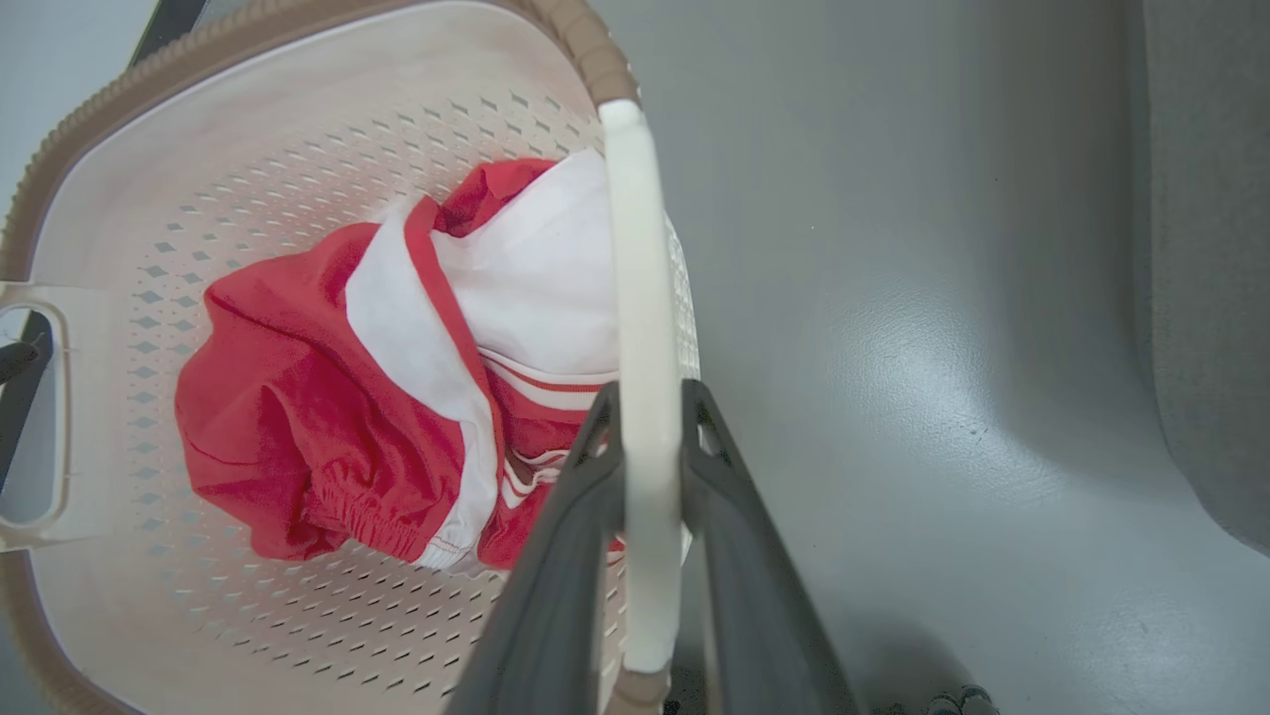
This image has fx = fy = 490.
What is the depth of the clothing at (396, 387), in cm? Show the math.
Physical size ≈ 14.7 cm
Edges: (386, 218), (408, 560)
Apparent size = √((408 − 386)² + (560 − 218)²) = 343 px
Distance = focal length × physical size ÷ apparent size = 490 × 14.7 ÷ 343 = 21.0 cm
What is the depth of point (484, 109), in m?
0.181
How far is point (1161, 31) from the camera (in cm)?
20.3
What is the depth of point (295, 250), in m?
0.263
